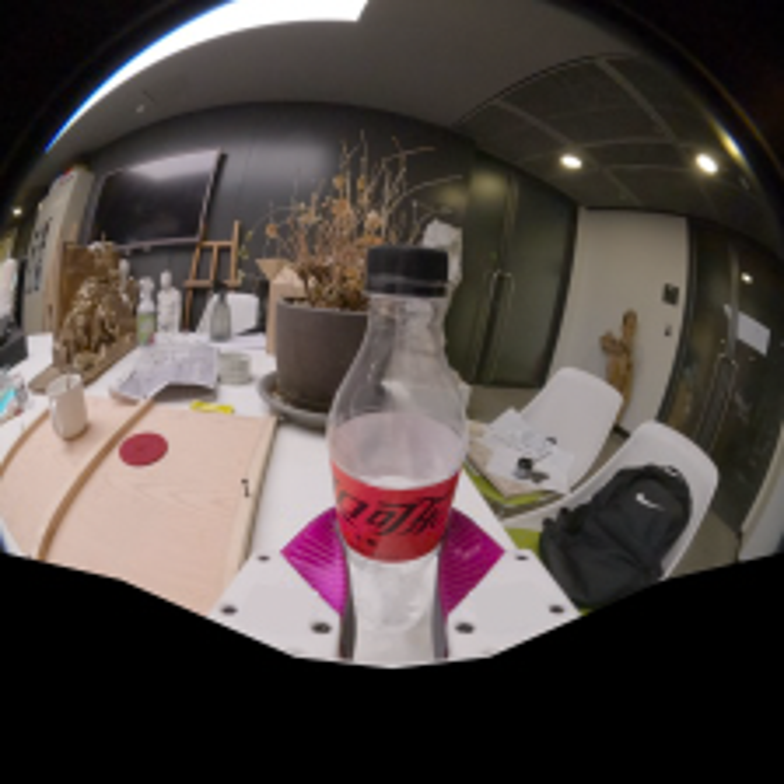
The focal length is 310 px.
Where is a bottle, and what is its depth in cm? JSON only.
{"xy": [397, 425], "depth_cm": 9.0}
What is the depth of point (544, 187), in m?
2.78
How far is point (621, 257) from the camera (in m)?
2.64
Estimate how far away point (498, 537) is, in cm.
32.5
